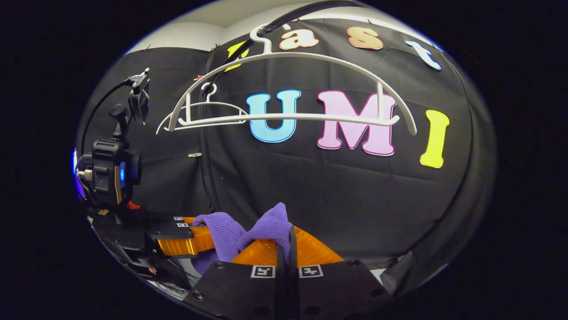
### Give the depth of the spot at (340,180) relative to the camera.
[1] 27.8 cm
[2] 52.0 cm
[2]

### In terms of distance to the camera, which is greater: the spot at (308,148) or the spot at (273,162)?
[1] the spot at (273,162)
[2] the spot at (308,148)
[1]

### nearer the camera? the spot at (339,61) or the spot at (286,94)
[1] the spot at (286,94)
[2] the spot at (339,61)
[2]

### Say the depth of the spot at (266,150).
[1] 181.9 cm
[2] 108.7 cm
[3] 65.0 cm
[3]

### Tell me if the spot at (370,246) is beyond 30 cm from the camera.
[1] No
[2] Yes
[2]

